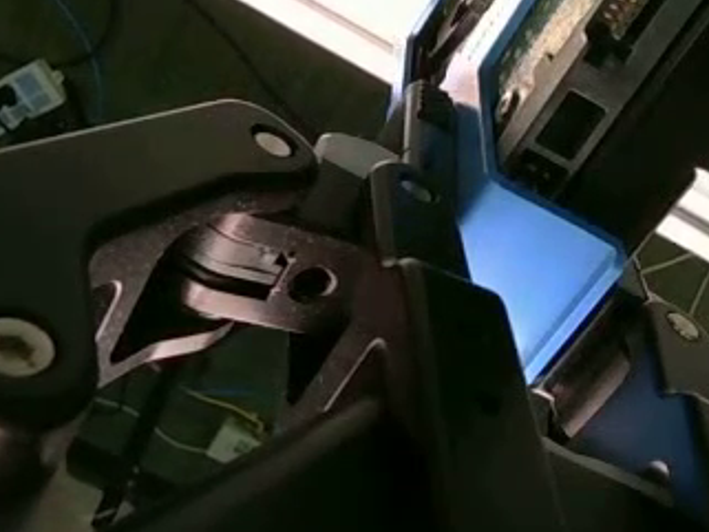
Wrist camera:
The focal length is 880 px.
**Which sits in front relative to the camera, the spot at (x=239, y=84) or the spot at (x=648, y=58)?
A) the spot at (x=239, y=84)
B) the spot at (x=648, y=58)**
B

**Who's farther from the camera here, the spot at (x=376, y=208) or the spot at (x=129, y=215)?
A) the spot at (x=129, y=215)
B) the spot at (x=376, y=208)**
B

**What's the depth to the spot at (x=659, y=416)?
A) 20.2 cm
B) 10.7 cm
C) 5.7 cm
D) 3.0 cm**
B

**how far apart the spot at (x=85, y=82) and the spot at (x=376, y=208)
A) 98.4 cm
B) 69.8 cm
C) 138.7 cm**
C

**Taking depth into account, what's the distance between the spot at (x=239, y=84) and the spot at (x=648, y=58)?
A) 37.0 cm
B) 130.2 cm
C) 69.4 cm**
B

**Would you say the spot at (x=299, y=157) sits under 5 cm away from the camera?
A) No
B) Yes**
A

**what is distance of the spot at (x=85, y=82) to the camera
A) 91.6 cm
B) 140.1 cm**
B

